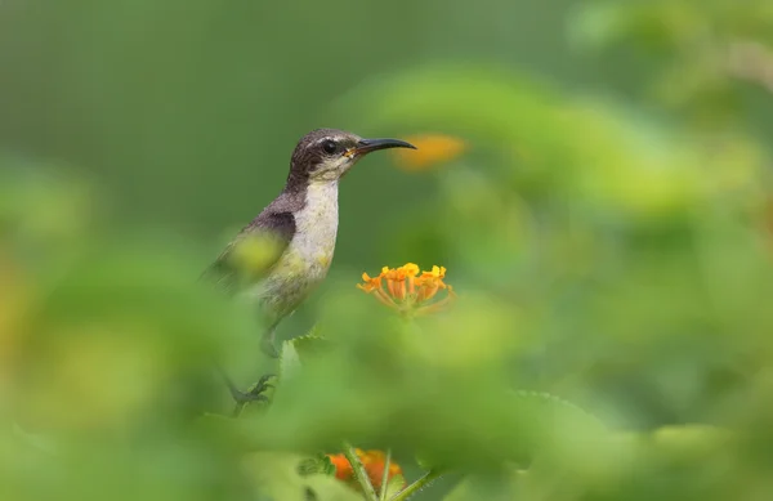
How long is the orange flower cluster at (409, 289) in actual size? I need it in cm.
2.8 centimetres

